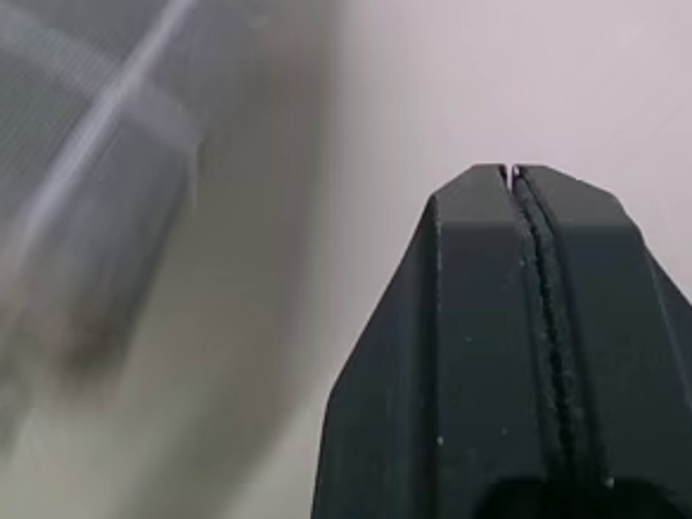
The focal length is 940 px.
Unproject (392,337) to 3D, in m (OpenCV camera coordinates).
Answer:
(0.003, 0.006, 0.070)

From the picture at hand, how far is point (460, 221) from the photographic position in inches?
3.05

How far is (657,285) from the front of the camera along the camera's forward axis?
0.070 m

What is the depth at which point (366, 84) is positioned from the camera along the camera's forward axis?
14.5cm

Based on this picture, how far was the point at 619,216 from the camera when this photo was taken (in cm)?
7.7

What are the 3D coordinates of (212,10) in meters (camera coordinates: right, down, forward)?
(-0.019, -0.035, 0.131)

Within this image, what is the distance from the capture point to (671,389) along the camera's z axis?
0.063 metres

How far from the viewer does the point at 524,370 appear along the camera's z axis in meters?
0.065

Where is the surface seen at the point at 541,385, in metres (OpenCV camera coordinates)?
(0.013, 0.008, 0.064)

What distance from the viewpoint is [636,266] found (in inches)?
2.82

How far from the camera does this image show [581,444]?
6.1cm

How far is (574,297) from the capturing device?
0.226 feet
